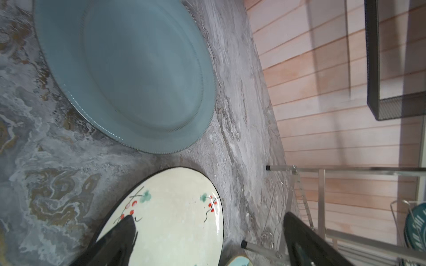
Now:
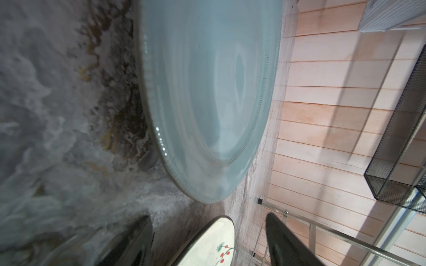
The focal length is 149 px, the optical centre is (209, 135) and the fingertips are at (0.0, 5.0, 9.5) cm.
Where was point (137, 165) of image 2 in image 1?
[91, 137]
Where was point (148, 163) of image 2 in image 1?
[99, 135]
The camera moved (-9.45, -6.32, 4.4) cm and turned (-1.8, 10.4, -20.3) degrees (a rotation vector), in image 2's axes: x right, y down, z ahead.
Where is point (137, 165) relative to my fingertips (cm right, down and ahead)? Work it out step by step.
In image 1: (91, 137)
Lens distortion: small
Corrected for the turn = (91, 137) rotated by (1.8, -10.4, 20.3) degrees = (48, 78)
Shift in x = 48 - 137 = -89 px
Pixels from centre = 48 - 209 = -161 px
Depth = (focal length * move right - pixels from centre * move ahead) / shift = (149 * (-9.45) - (-161) * 4.4) / (-89) = (-1408.05 - (-708.4)) / (-89) = -699.65 / (-89) = 7.9 cm
Right of the camera = (x - centre x) * depth / focal length = (137 - 209) * 7.9 / 149 = -3.8 cm
Down from the camera = (y - centre y) * depth / focal length = (165 - 135) * 7.9 / 149 = 1.6 cm
From the fingertips = (right, down, depth) - fingertips = (-3.8, 1.6, 7.9) - (0.0, 5.0, 9.5) = (-3.8, -3.4, -1.6) cm
Is that point where the fingertips would close? no
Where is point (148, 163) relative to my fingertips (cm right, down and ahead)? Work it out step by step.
In image 1: (99, 135)
Lens distortion: small
Corrected for the turn = (99, 135) rotated by (1.8, -10.4, 20.3) degrees = (59, 80)
Shift in x = 59 - 148 = -89 px
Pixels from centre = 59 - 209 = -150 px
Depth = (focal length * move right - pixels from centre * move ahead) / shift = (149 * (-9.45) - (-150) * 4.4) / (-89) = (-1408.05 - (-660)) / (-89) = -748.05 / (-89) = 8.4 cm
Right of the camera: about -3.4 cm
Down from the camera: about 1.4 cm
From the fingertips = (right, down, depth) - fingertips = (-3.4, 1.4, 8.4) - (0.0, 5.0, 9.5) = (-3.4, -3.6, -1.1) cm
Is that point where the fingertips would close? no
